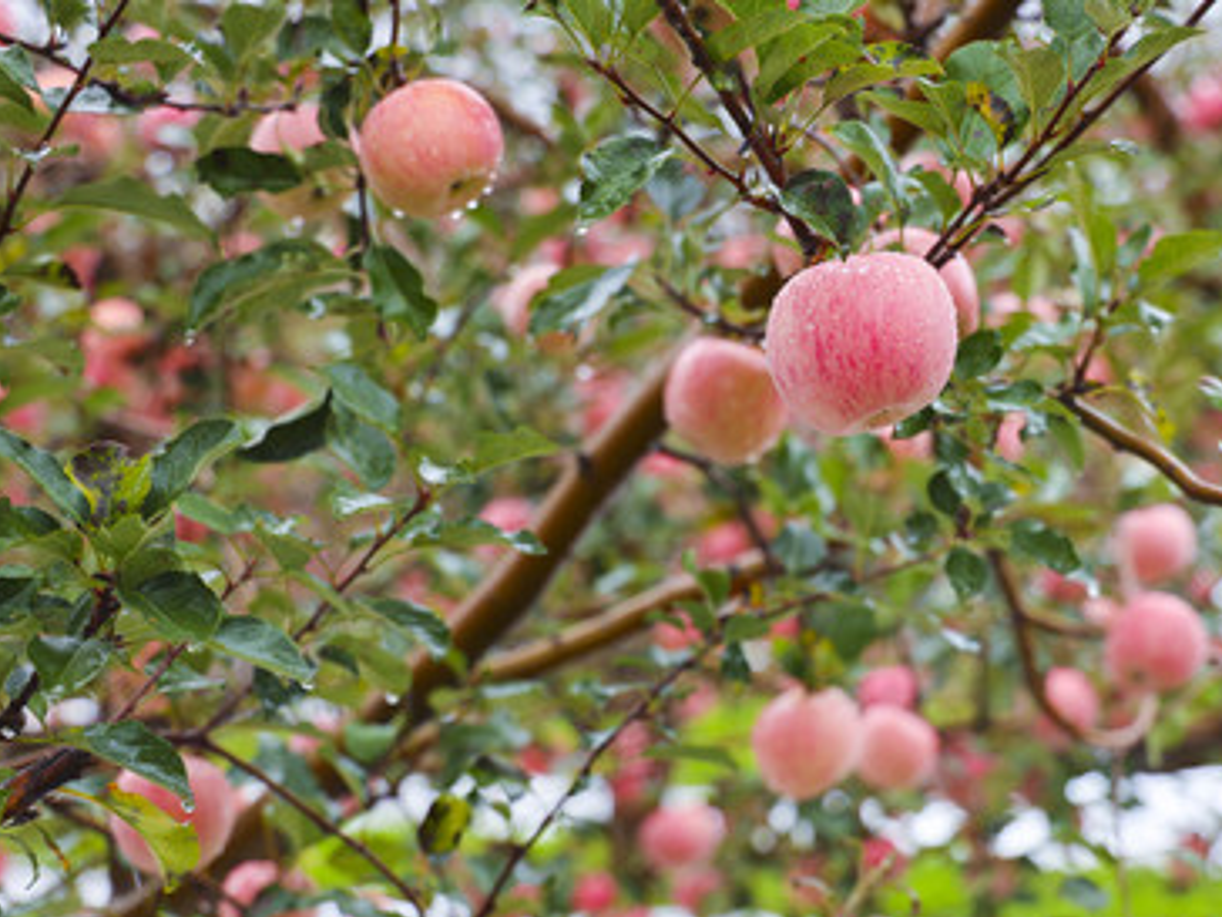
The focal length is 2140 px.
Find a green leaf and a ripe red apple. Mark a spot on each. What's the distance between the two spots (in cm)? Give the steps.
Green leaf: pixel (135, 203), depth ≈ 115.9 cm
Ripe red apple: pixel (861, 340), depth ≈ 94.4 cm
Gap in the image plane ≈ 40.5 cm
Depth gap = 115.9 − 94.4 = 21.5 cm
Total distance = √(gap in the image plane² + depth gap²) = √(40.5² + 21.5²) = 45.9 cm
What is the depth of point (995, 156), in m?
0.991
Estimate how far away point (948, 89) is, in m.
0.956
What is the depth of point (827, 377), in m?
0.958
